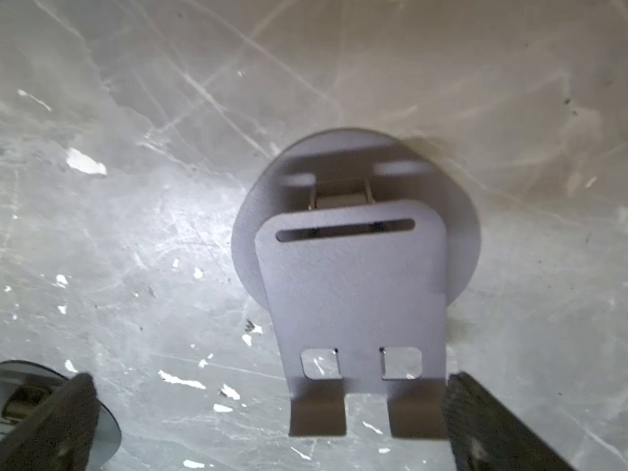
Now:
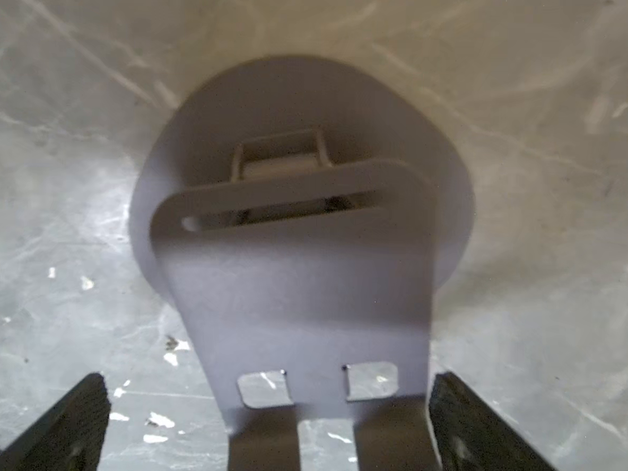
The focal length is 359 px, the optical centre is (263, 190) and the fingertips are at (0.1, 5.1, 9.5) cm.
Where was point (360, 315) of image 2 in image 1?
[394, 309]
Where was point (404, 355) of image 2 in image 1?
[427, 343]
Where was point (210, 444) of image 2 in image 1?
[265, 419]
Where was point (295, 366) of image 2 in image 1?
[345, 346]
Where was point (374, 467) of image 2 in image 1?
[398, 430]
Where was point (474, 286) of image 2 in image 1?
[485, 304]
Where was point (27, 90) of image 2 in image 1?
[189, 142]
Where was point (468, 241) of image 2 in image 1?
[479, 267]
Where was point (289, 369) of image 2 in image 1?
[340, 348]
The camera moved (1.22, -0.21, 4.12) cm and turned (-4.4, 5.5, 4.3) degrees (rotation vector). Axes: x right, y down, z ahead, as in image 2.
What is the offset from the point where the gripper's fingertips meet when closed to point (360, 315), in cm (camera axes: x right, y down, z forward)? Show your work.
Same point in image 1: (394, 309)
Lens distortion: small, but non-square pixels can throw off triangulation
Estimated depth ≈ 7.5 cm
Right of the camera ≈ 2.0 cm
Down from the camera ≈ 2.4 cm
Offset = (right, down, depth) − fingertips = (2.0, 2.4, 7.5) − (0.1, 5.1, 9.5) = (1.9, -2.7, -2.0) cm
Is that point where the fingertips would close? no
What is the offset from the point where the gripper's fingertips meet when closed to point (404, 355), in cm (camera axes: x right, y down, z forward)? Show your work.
Same point in image 1: (427, 343)
Lens distortion: small
Corrected for the turn = (427, 343) rotated by (4.4, -5.5, -4.3) degrees = (392, 296)
Shift in y = 296 − 355 = -59 px
Pixels from centre = 296 − 190 = 106 px
Depth = (focal length × move down − pixels from centre × move ahead) / shift = (359 × (-0.21) − 106 × 4.12) / (-59) = (-75.39 − 436.72) / (-59) = -512.11 / (-59) = 8.7 cm
Right of the camera ≈ 3.4 cm
Down from the camera ≈ 3.7 cm
Offset = (right, down, depth) − fingertips = (3.4, 3.7, 8.7) − (0.1, 5.1, 9.5) = (3.3, -1.4, -0.8) cm
Is that point where the fingertips would close? maybe
